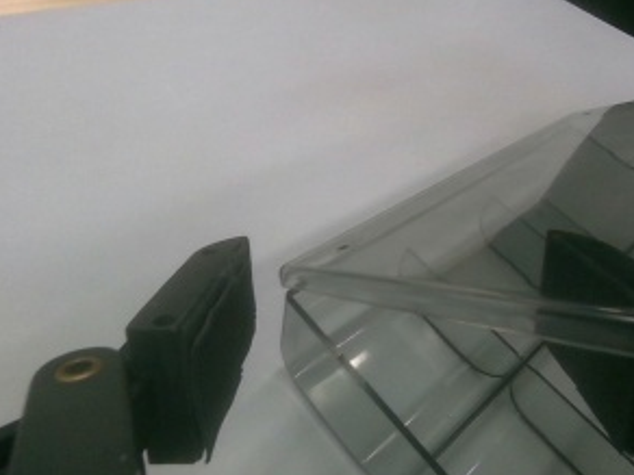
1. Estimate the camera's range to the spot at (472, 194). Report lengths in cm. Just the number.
20
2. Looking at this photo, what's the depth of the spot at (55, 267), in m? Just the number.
0.19
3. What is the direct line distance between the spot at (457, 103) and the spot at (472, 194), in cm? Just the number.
14
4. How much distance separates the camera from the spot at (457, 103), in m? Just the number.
0.31
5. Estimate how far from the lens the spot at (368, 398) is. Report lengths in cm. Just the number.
13
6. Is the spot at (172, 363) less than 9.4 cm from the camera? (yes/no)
Yes.
